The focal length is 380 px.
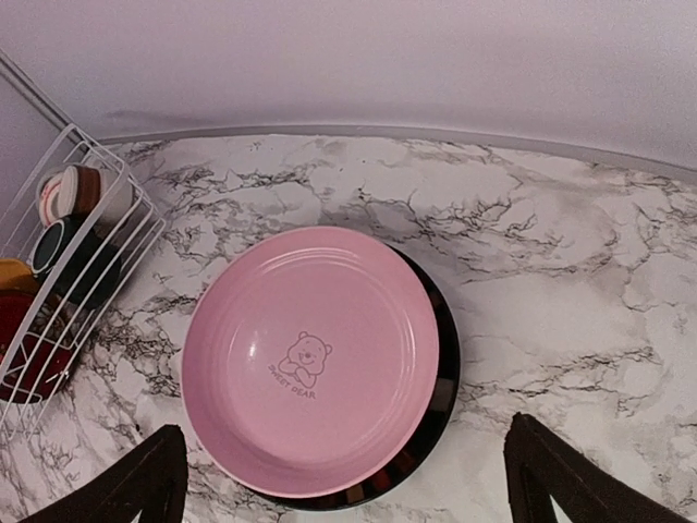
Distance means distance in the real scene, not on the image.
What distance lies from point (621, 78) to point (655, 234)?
0.459 ft

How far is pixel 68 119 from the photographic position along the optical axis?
0.63 meters

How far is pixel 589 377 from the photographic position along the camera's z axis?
0.748 feet

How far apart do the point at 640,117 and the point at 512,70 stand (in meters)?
0.14

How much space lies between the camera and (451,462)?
236 millimetres

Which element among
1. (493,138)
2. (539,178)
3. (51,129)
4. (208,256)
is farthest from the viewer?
(51,129)

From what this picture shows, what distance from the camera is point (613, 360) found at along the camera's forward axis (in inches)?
8.91

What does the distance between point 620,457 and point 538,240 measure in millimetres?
189

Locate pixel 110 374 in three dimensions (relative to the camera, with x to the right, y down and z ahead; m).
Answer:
(-0.267, 0.135, 0.368)

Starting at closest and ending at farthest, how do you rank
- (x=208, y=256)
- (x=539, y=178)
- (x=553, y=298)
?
(x=553, y=298), (x=539, y=178), (x=208, y=256)

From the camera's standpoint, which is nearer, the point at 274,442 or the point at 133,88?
the point at 274,442

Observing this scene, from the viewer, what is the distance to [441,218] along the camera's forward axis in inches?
12.86

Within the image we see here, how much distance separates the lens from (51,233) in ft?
1.11

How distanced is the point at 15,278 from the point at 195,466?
30.3cm

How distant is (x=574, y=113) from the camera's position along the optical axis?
0.29 meters

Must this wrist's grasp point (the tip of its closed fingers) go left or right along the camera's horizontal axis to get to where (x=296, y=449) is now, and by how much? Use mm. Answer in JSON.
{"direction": "left", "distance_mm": 33}

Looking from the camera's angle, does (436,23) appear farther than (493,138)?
No

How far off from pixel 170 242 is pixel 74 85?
0.41m

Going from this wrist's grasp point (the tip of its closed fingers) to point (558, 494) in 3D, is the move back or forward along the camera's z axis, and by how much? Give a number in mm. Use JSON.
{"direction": "back", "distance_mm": 34}

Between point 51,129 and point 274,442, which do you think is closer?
point 274,442

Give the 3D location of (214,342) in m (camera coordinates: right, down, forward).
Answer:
(-0.105, 0.070, 0.295)

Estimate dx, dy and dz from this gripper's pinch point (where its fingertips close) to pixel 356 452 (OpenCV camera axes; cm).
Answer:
(0.9, 7.6, 13.1)

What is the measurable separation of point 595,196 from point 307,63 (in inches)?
12.43

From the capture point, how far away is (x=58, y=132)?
63.5 cm

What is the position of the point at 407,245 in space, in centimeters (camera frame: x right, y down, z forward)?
(5.9, -1.1, 32.6)

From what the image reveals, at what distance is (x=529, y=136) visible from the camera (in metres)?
0.34

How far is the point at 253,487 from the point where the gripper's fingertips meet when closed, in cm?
16.4
